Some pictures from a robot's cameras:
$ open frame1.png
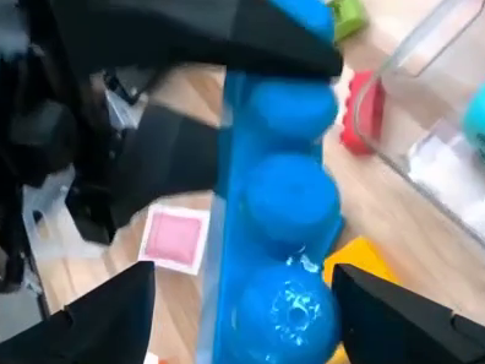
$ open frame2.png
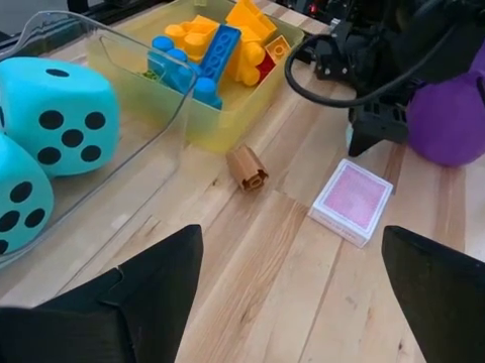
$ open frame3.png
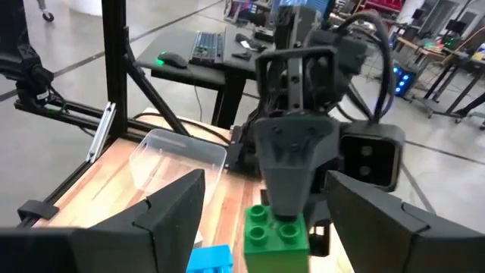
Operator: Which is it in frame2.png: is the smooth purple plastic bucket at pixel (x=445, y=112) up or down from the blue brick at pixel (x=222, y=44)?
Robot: Down.
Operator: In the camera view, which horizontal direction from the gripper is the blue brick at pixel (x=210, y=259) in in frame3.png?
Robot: Left.
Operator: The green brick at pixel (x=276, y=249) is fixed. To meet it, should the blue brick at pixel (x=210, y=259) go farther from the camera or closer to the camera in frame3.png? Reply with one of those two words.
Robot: Closer.
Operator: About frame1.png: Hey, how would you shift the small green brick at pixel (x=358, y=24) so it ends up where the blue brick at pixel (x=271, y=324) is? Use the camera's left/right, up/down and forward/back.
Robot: Left by 5.0 inches, down by 8.0 inches, back by 11.0 inches.
